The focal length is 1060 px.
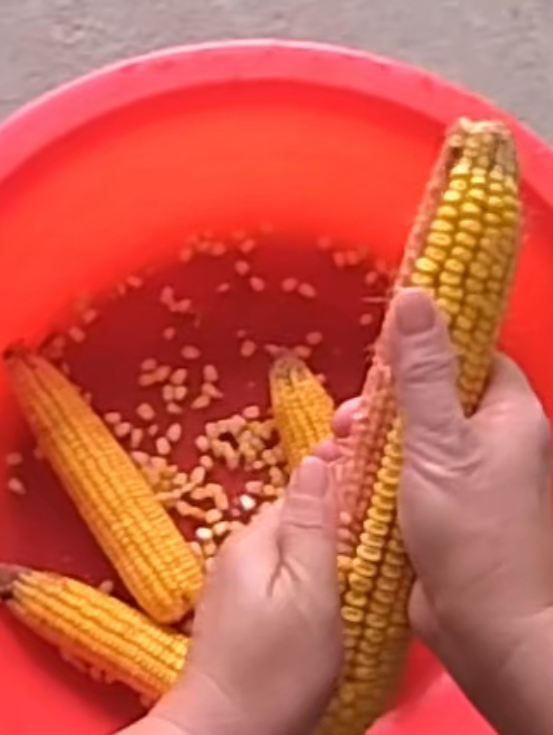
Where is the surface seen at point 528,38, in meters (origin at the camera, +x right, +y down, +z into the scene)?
(0.209, -0.269, 0.904)

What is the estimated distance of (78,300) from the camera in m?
0.804

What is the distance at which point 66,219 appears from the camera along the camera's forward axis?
781 millimetres

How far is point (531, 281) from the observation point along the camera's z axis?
715 millimetres

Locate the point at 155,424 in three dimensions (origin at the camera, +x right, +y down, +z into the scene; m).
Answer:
(-0.089, 0.044, 0.788)

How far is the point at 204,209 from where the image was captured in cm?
81.5

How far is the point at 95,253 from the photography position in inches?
31.53

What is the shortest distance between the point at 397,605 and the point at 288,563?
4.5 centimetres

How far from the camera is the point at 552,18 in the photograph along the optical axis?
0.905 m

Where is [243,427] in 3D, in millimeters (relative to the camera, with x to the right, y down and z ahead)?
(-24, 47, 786)

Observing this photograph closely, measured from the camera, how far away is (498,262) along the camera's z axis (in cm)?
38.3

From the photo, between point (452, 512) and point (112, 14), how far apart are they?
25.77 inches

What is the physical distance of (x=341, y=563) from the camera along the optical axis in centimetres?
38.2

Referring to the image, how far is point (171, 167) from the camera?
0.798 meters
